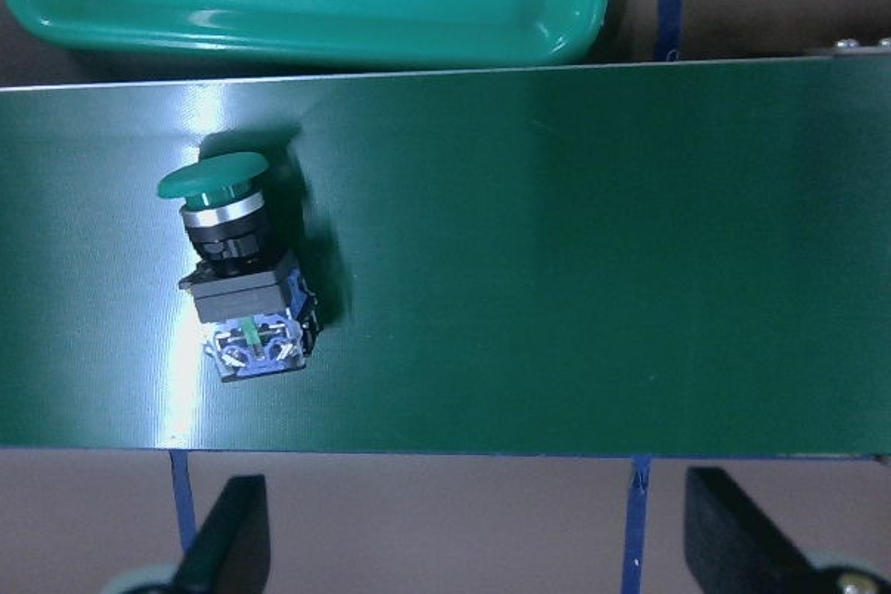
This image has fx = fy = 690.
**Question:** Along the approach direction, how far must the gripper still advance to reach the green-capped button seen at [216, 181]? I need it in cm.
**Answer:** 7.4cm

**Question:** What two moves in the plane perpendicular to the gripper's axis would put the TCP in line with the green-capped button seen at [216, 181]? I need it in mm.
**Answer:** 79mm to the left / 69mm up

